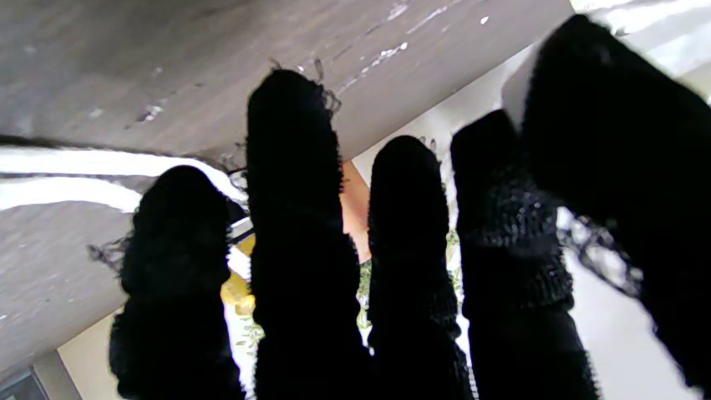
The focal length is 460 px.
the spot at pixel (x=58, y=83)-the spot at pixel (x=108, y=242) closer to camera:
The spot at pixel (x=58, y=83).
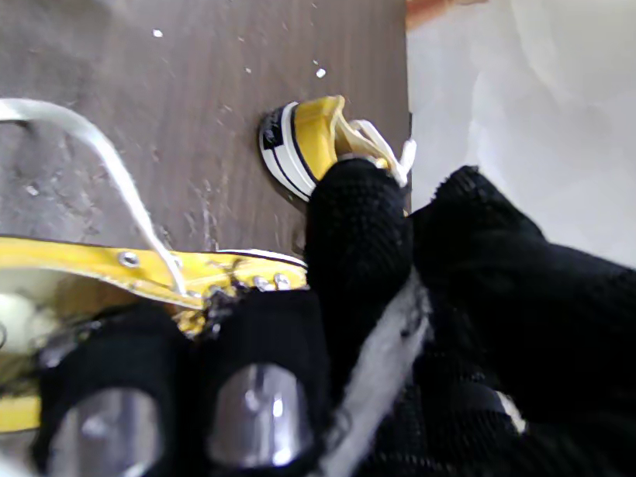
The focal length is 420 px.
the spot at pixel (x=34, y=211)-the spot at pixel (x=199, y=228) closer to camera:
The spot at pixel (x=34, y=211).
